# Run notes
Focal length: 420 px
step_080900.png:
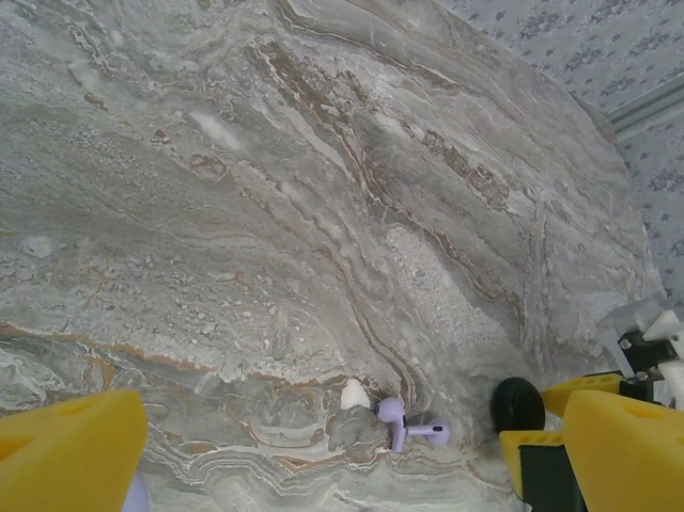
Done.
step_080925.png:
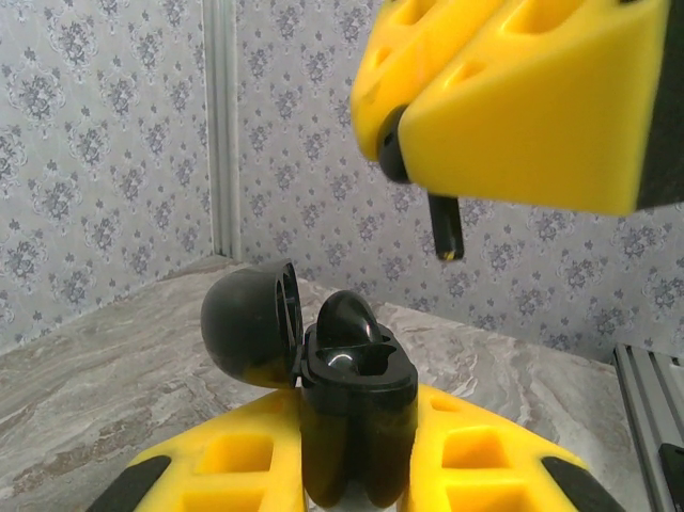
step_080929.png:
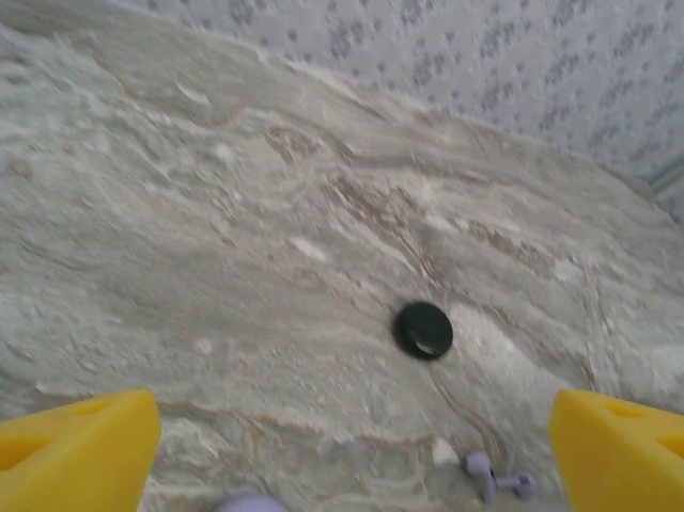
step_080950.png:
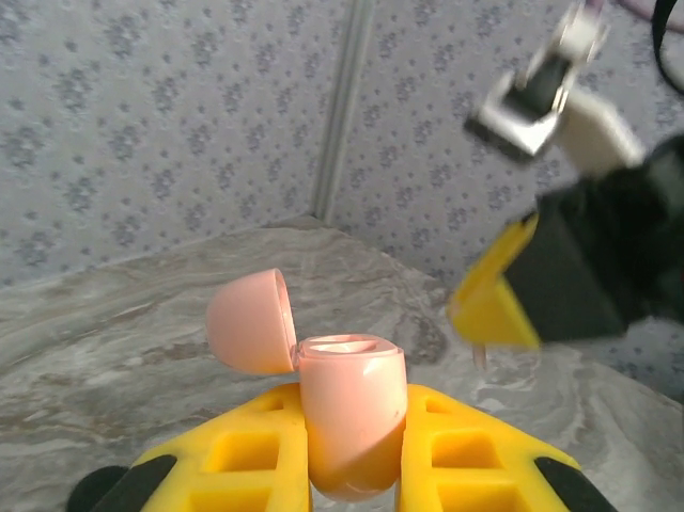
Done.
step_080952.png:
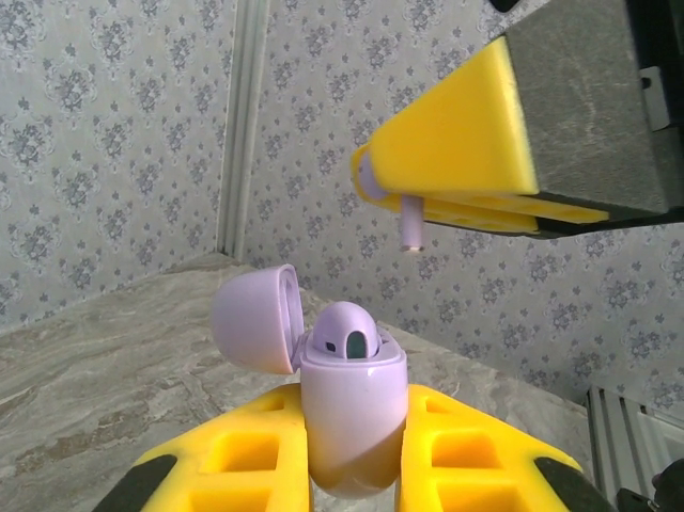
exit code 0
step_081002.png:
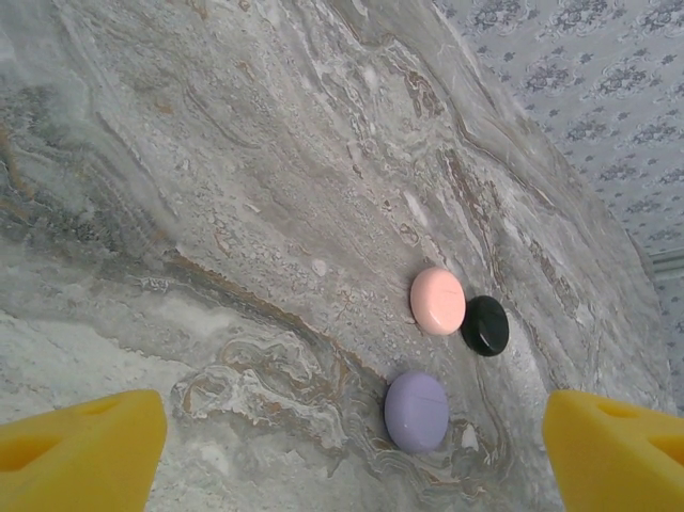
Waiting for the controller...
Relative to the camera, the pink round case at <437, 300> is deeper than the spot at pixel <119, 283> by eleven centimetres.
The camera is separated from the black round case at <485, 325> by thirty-three centimetres.
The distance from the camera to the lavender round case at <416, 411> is twenty-six centimetres.
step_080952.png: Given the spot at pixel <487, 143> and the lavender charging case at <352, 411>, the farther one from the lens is the spot at pixel <487, 143>.
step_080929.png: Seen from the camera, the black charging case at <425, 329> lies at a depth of thirty-two centimetres.
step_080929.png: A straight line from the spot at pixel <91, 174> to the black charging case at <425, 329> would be twenty-seven centimetres long.
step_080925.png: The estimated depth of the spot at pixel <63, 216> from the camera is fifty-seven centimetres.
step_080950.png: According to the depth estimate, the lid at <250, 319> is eight centimetres from the camera.
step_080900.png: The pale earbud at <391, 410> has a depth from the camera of twenty-five centimetres.
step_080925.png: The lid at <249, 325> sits seven centimetres from the camera.
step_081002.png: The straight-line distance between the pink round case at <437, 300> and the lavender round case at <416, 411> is eight centimetres.
